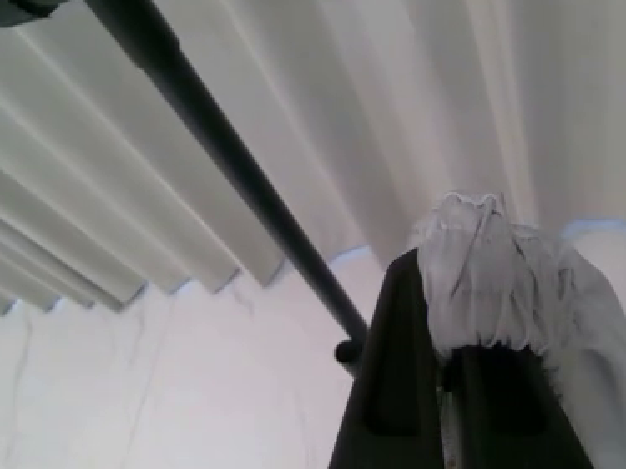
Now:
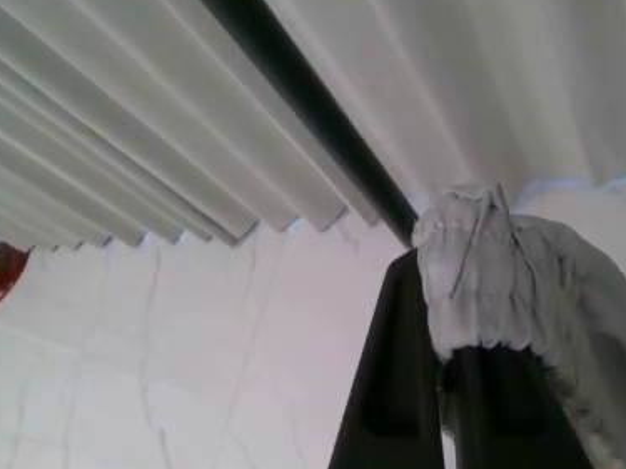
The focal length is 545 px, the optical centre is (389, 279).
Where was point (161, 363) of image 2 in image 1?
[31, 442]
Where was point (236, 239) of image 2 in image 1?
[121, 304]
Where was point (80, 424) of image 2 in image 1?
out of view
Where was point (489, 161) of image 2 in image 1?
[377, 223]
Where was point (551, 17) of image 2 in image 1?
[426, 98]
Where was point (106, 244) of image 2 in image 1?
out of view
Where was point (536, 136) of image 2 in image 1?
[418, 200]
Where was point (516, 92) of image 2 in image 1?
[399, 161]
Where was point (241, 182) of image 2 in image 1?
[128, 245]
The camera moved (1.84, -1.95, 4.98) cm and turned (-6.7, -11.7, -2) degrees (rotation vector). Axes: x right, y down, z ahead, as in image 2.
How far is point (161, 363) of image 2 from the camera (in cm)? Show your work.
Match in image 1: (31, 442)
Lens distortion: too large to triangulate
Depth by eye ≈ 172.6 cm
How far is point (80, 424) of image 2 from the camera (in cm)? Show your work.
Match in image 1: out of view, so can't triangulate
Depth by eye ≈ 175.5 cm
